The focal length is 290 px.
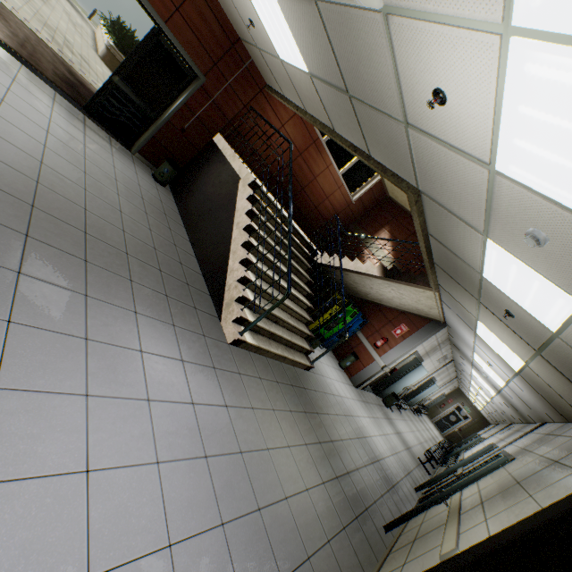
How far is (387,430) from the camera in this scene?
8.62 m

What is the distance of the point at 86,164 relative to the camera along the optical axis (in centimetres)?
430

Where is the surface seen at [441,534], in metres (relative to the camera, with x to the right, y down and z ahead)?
(1.75, 2.80, 3.22)

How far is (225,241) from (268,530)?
417 centimetres

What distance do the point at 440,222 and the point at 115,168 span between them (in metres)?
5.37

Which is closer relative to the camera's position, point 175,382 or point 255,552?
point 255,552

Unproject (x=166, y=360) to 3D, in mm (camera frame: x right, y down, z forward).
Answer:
(-1210, 757, 2900)

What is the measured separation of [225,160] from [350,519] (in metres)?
6.79

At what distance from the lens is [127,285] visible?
319 cm

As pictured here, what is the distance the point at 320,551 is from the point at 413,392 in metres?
14.4

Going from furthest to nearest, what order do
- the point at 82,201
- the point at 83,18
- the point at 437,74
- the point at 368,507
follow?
the point at 83,18 > the point at 368,507 > the point at 82,201 > the point at 437,74

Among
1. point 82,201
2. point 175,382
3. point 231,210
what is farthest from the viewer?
point 231,210

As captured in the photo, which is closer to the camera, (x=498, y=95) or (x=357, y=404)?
(x=498, y=95)

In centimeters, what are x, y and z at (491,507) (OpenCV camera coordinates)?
(224, 241, 312)

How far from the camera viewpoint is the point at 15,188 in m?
2.79

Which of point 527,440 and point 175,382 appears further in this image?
point 527,440

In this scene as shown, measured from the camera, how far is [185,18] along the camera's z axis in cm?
525

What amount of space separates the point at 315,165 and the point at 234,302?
597 centimetres

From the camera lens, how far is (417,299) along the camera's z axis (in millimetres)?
7363

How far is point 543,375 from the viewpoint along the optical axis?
14.4ft

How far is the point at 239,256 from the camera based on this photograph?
4789mm

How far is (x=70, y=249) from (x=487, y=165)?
3813mm

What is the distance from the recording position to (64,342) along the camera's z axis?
2.14m
